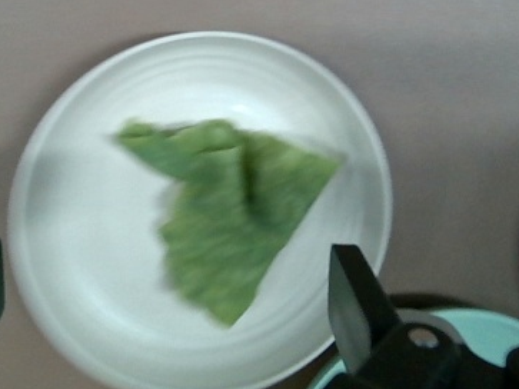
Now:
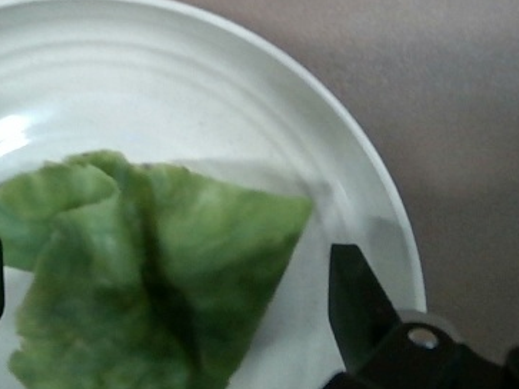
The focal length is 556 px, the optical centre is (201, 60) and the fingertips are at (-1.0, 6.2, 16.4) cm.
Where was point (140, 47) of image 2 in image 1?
[252, 64]
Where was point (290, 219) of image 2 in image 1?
[326, 171]
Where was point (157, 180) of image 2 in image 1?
[257, 140]
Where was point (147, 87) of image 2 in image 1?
[254, 86]
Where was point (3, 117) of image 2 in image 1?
[169, 92]
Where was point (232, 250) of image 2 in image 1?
[294, 184]
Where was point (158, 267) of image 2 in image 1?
[252, 186]
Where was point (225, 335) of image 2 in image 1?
[282, 227]
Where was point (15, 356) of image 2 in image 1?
[165, 225]
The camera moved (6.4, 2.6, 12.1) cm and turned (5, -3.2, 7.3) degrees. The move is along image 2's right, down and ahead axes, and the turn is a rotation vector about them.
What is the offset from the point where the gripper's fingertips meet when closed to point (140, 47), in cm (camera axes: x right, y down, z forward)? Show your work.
In image 1: (252, 64)
Lens distortion: small
With the camera's turn undone = (252, 64) rotated by (-5, 3.2, -7.3) degrees = (287, 104)
Shift in x = 287 - 140 = 147 px
Pixels from centre = 287 - 201 = 86 px
Depth = (focal length * move right - pixels from centre * move ahead) / shift = (556 * 6.4 - 86 * 12.1) / 147 = (3558.4 - 1040.6) / 147 = 2517.8 / 147 = 17.1 cm
Right of the camera = (x - centre x) * depth / focal length = (140 - 201) * 17.1 / 556 = -1.9 cm
Down from the camera = (y - centre y) * depth / focal length = (47 - 60) * 17.1 / 556 = -0.4 cm
From the fingertips = (right, down, depth) - fingertips = (-1.9, -0.4, 17.1) - (-1.0, 6.2, 16.4) = (-0.9, -6.6, 0.7) cm
Is that point where the fingertips would close? no
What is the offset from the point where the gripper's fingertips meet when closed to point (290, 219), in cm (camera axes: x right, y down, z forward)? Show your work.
In image 1: (326, 171)
Lens distortion: small
With the camera's turn undone = (326, 171) rotated by (-5, 3.2, -7.3) degrees = (379, 205)
Shift in x = 379 - 290 = 89 px
Pixels from centre = 379 - 201 = 178 px
Depth = (focal length * move right - pixels from centre * move ahead) / shift = (556 * 6.4 - 178 * 12.1) / 89 = (3558.4 - 2153.8) / 89 = 1404.6 / 89 = 15.8 cm
Right of the camera = (x - centre x) * depth / focal length = (290 - 201) * 15.8 / 556 = 2.5 cm
Down from the camera = (y - centre y) * depth / focal length = (219 - 60) * 15.8 / 556 = 4.5 cm
From the fingertips = (right, down, depth) - fingertips = (2.5, 4.5, 15.8) - (-1.0, 6.2, 16.4) = (3.5, -1.7, -0.6) cm
Is that point where the fingertips would close? maybe
